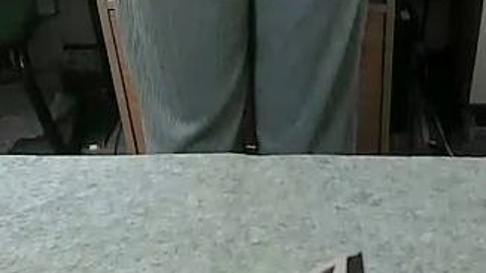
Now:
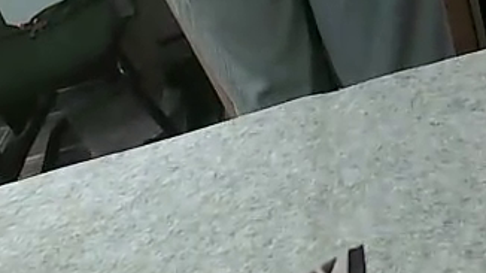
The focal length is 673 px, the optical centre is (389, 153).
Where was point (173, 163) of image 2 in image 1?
[92, 180]
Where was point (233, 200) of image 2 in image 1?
[143, 229]
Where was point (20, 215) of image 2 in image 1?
out of view
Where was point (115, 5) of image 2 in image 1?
out of view
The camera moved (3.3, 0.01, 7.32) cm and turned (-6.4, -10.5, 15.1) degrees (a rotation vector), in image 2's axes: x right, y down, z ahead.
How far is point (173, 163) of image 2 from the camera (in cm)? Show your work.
Match in image 1: (92, 180)
Lens distortion: small
Without the rotation = (92, 180) rotated by (6.4, 10.5, -15.1) degrees = (236, 162)
Parallax in x = 236 - 173 = 63 px
Pixels from centre = 236 - 389 = -153 px
Depth = (focal length * move right - pixels from centre * move ahead) / parallax = (673 * 3.3 - (-153) * 7.32) / 63 = (2220.9 - (-1119.96)) / 63 = 3340.86 / 63 = 53.0 cm
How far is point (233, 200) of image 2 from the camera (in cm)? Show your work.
Match in image 1: (143, 229)
Lens distortion: small
Without the rotation = (143, 229) rotated by (6.4, 10.5, -15.1) degrees = (293, 195)
Parallax in x = 293 - 233 = 60 px
Pixels from centre = 293 - 389 = -96 px
Depth = (focal length * move right - pixels from centre * move ahead) / parallax = (673 * 3.3 - (-96) * 7.32) / 60 = (2220.9 - (-702.72)) / 60 = 2923.62 / 60 = 48.7 cm
